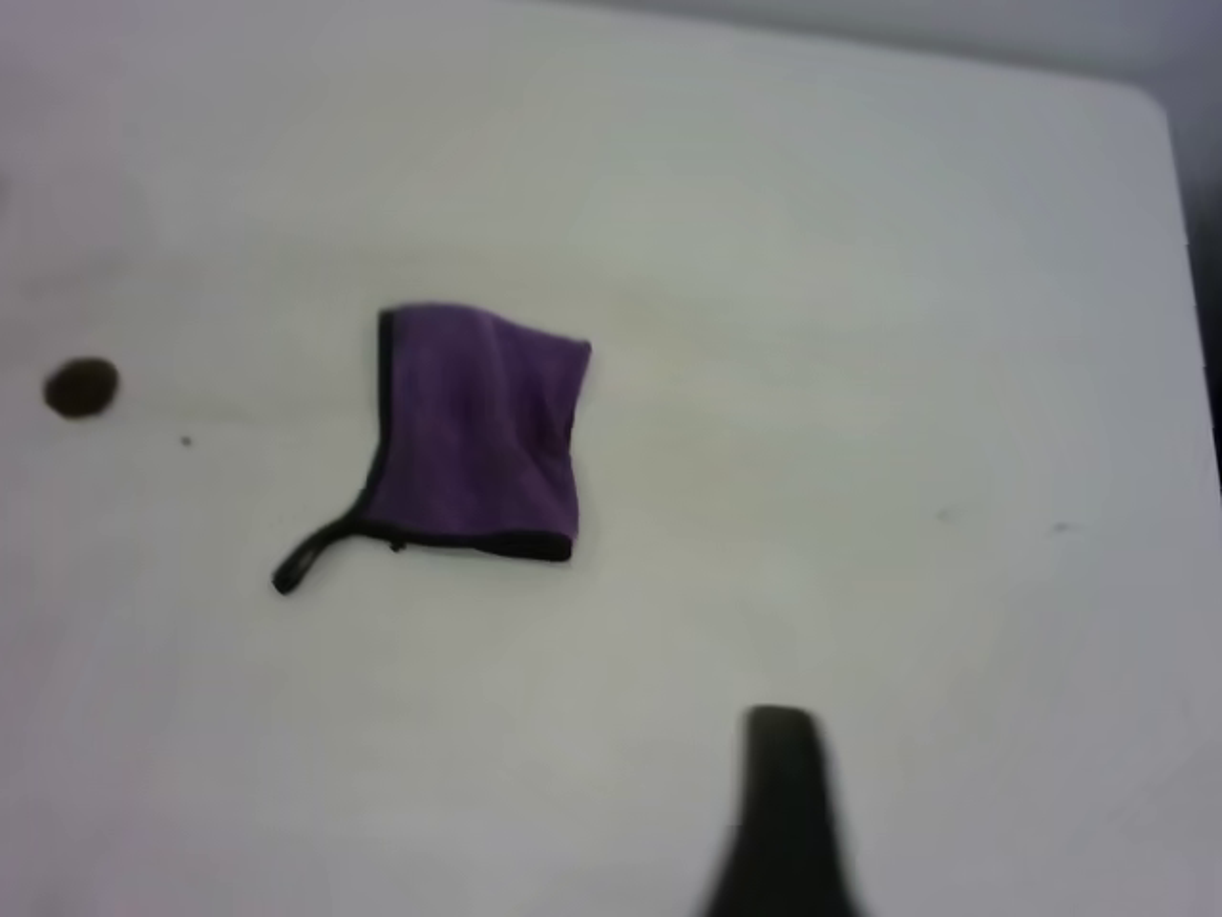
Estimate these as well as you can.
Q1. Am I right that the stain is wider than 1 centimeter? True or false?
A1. True.

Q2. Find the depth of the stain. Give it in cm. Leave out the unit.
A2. 57.8

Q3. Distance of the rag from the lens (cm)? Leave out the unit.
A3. 57.3

